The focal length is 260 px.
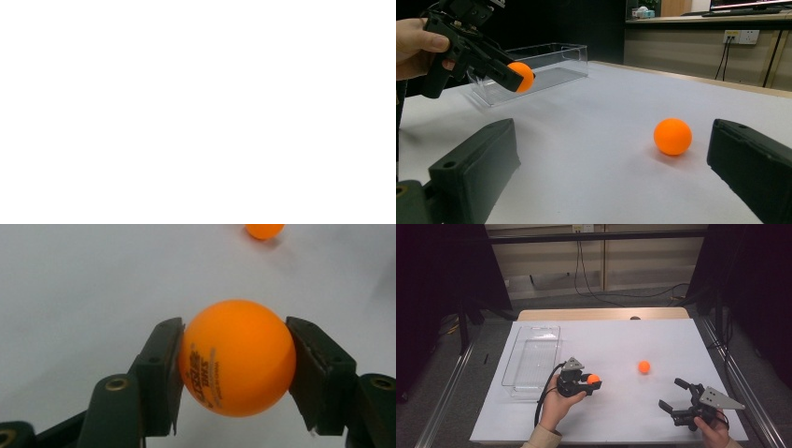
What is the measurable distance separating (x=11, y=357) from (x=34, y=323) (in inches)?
0.97

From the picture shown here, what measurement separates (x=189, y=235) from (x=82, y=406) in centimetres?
17.2

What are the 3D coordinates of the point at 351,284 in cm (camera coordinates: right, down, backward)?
(15.6, -5.3, -25.9)

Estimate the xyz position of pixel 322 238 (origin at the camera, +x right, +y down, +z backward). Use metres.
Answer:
(0.143, -0.111, -0.290)

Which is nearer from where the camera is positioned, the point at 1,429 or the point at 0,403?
the point at 1,429

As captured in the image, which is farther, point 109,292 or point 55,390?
point 109,292

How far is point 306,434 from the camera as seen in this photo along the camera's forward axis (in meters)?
0.168

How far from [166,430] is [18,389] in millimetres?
109

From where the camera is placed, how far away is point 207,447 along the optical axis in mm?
152

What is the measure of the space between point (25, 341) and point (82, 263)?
0.236 ft

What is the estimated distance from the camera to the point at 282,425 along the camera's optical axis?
0.168 meters

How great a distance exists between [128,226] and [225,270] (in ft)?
0.312

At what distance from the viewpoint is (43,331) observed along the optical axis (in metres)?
0.166

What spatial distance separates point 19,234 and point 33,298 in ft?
0.214

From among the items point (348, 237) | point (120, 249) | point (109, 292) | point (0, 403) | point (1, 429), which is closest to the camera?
point (1, 429)

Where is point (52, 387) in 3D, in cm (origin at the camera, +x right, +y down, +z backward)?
(-8.0, 2.9, -15.0)

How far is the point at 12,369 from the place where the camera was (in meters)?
0.151

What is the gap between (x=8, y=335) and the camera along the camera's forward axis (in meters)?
0.160

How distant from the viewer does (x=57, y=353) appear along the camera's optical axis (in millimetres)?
160

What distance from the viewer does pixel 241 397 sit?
0.069 m

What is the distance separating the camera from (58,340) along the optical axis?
0.165m

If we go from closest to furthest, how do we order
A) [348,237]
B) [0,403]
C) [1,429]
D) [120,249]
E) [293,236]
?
[1,429] → [0,403] → [120,249] → [293,236] → [348,237]

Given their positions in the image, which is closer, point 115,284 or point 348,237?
point 115,284
